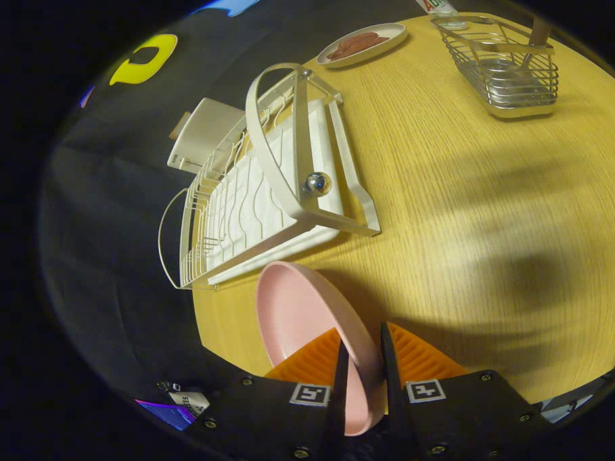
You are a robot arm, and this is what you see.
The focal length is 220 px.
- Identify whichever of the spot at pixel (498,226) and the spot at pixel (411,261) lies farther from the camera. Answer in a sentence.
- The spot at pixel (411,261) is further.
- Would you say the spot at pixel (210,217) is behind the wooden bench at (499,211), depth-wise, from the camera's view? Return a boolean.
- true
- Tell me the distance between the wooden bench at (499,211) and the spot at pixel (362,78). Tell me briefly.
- Around 28cm, point to point.
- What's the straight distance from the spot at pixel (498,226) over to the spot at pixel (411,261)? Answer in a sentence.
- I'd say 7cm.
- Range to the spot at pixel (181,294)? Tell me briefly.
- Approximately 87cm.
